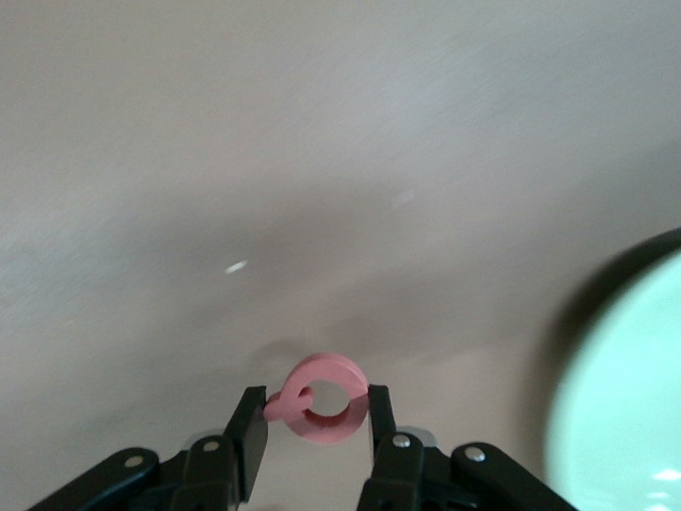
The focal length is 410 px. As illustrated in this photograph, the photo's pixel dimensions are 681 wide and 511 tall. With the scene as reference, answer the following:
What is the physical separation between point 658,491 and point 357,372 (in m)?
0.192

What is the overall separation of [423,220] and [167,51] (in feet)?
0.430

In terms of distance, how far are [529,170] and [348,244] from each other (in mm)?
89

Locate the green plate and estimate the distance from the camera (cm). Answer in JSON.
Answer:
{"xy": [629, 404], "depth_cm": 20.5}

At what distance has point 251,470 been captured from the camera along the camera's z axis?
131mm

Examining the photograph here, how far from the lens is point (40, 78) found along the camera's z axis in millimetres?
173

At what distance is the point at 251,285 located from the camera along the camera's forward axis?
0.630 feet

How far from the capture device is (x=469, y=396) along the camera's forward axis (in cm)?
20.5

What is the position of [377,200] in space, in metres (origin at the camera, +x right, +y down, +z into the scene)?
(0.017, -0.025, 0.186)

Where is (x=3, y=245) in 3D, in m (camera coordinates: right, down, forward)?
(-0.152, -0.004, 0.186)

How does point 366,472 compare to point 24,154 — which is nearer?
point 24,154

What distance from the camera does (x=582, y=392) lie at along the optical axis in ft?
0.647

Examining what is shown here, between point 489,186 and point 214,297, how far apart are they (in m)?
0.136

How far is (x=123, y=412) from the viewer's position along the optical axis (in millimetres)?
202

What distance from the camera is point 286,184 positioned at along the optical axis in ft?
0.603

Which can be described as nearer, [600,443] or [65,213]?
[65,213]

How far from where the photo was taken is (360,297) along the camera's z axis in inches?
7.65

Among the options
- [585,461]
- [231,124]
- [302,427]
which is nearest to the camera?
[302,427]
